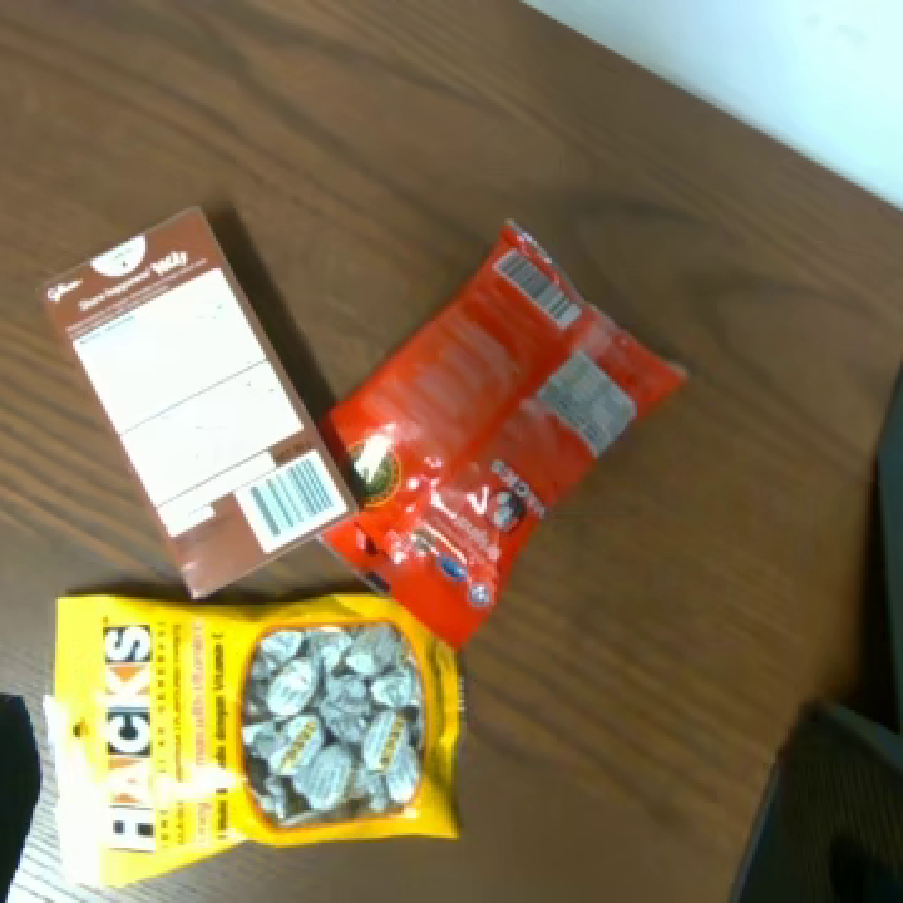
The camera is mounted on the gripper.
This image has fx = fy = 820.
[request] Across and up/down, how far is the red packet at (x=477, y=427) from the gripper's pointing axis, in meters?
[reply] Aligning the claw with the red packet at (x=477, y=427) in the gripper's frame takes 0.032 m right and 0.074 m down.
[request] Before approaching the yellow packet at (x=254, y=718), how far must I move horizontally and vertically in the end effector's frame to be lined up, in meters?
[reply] The gripper should go 0.061 m left and 0.173 m down.
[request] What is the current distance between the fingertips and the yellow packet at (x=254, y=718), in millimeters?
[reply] The gap is 257 mm.
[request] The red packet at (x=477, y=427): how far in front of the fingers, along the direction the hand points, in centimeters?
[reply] Roughly 25.2 cm.
